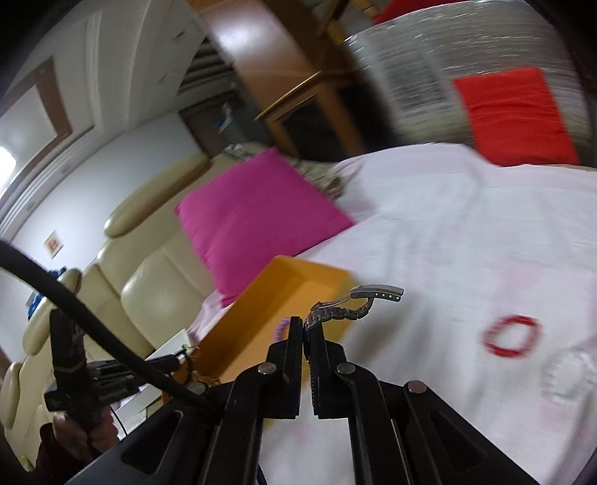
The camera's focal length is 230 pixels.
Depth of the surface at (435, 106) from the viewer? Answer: ~66.7 centimetres
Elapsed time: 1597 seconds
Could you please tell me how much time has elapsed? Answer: 1597 seconds
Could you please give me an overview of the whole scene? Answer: In the foreground, a black two-fingered gripper grasps a silver linked band over a white sheet, where a red ring and a whitish beaded ring also lie. An orange-yellow open box sits beside a magenta cushion, and a red cushion rests against something wrapped in clear plastic. On the left, a person's hand holds another black device in front of cream-coloured sofas.
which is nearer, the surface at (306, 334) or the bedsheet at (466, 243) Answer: the surface at (306, 334)
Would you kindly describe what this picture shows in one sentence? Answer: A black gripper holds a silver metal band above a white cloth, with an orange-yellow open box, a few bracelet-like rings and some bright cushions around it.
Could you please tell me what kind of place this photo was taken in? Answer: It appears to be an indoor living space with sofas and cushions.
